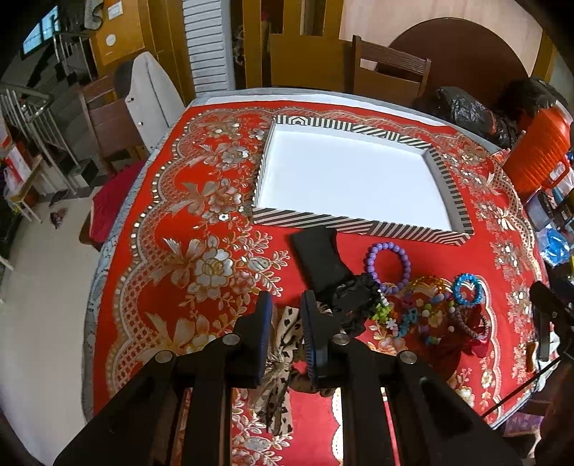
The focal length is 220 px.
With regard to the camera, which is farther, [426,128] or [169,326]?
[426,128]

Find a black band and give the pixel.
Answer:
(319, 255)

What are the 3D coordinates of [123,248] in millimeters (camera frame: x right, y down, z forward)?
(-236, 12, 254)

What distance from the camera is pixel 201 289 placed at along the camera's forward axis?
236mm

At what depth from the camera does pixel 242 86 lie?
103.1 centimetres

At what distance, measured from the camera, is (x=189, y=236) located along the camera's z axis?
0.886ft

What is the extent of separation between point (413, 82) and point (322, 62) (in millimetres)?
429

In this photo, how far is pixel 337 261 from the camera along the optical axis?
229mm

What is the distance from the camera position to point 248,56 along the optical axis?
2.465 feet

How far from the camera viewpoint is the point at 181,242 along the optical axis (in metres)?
0.265

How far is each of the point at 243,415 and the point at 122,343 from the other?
0.165 meters

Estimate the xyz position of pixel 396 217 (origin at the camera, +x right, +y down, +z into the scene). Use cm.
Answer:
(16.1, -3.4, 29.7)

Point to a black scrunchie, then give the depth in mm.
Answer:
(355, 298), 207 mm

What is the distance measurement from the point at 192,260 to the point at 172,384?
216 mm

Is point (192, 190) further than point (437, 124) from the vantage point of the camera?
No

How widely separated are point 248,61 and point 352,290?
1.088 metres

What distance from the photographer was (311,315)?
0.310ft

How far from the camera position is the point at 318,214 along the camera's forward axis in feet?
0.817

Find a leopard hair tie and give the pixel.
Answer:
[287, 323]

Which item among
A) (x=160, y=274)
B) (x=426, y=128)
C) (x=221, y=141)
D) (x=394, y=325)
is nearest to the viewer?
(x=394, y=325)

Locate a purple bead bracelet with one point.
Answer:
[389, 264]
